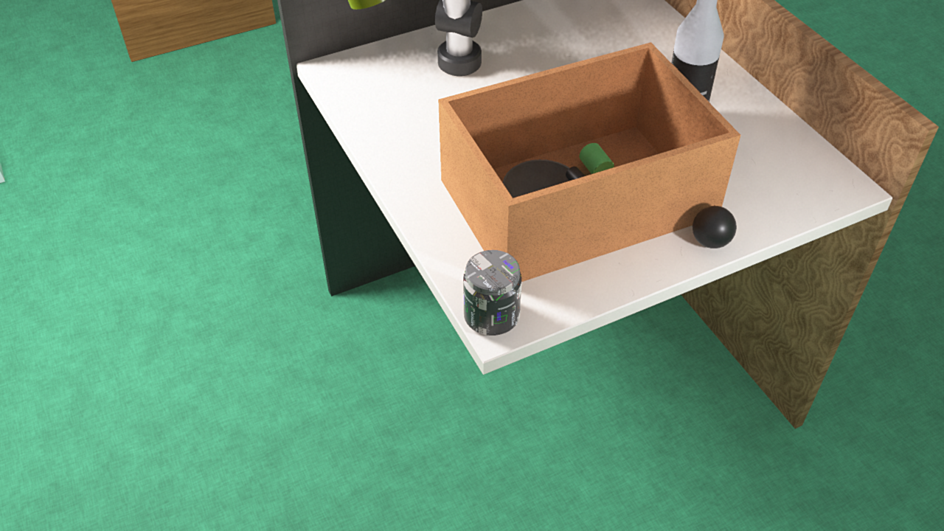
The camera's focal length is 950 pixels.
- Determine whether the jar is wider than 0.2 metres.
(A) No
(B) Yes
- (A) No
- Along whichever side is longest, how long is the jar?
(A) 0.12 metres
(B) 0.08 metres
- (A) 0.12 metres
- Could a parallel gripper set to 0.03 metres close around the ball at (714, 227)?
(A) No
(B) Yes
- (A) No
